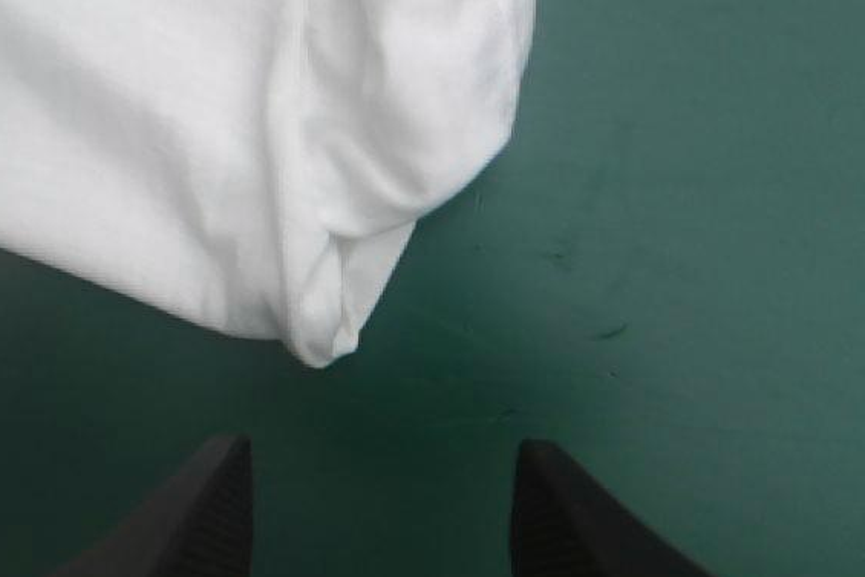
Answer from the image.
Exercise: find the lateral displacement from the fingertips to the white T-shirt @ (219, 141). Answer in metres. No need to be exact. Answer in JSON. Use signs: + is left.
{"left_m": 0.04}
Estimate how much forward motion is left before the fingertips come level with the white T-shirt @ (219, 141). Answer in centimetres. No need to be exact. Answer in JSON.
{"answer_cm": 7}
